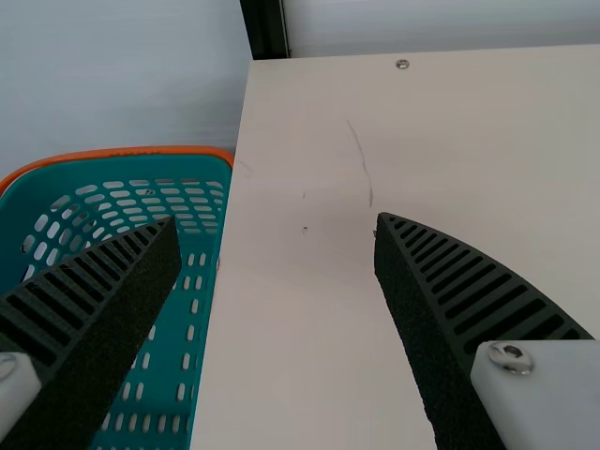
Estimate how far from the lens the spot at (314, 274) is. around 28.8 cm
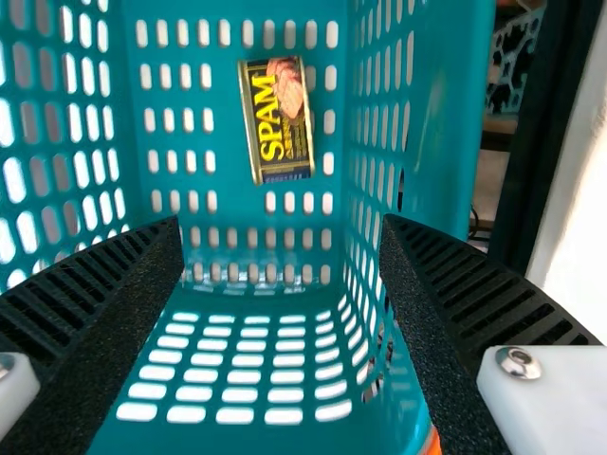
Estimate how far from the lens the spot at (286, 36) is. around 25.4 cm
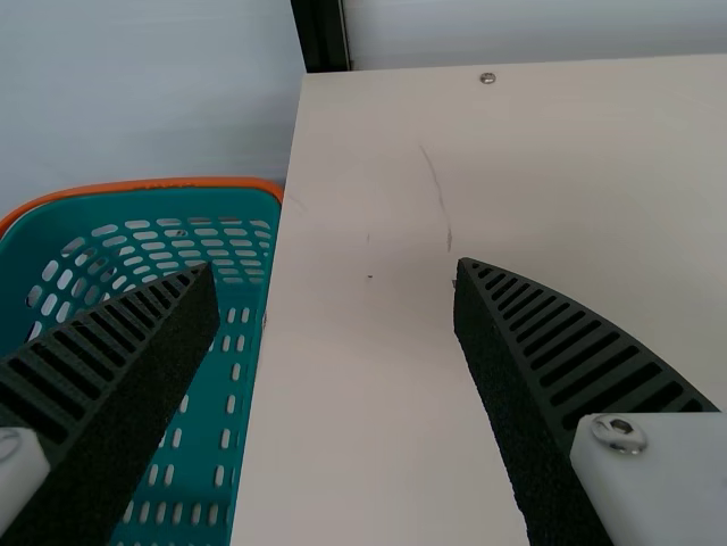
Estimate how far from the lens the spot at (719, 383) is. around 25.7 cm
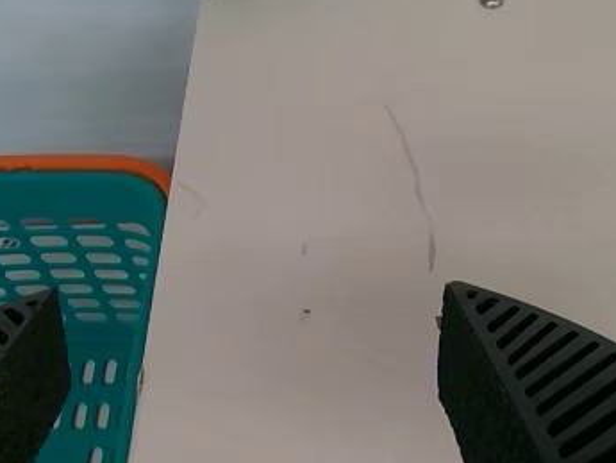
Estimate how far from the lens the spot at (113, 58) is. around 53.6 cm
